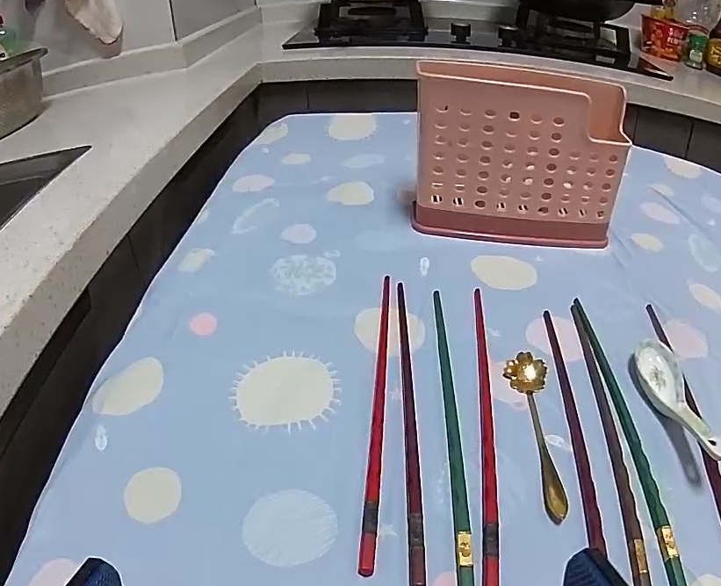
the gold spoon located at <540, 435> depth (from camera):
0.295 meters
lens-to-pink perforated utensil holder located at <518, 167> distance:
0.430 meters
the white ceramic spoon located at <672, 391> depth (from camera):
0.315 meters
sensor-to-point <11, 55> distance:
0.805 meters
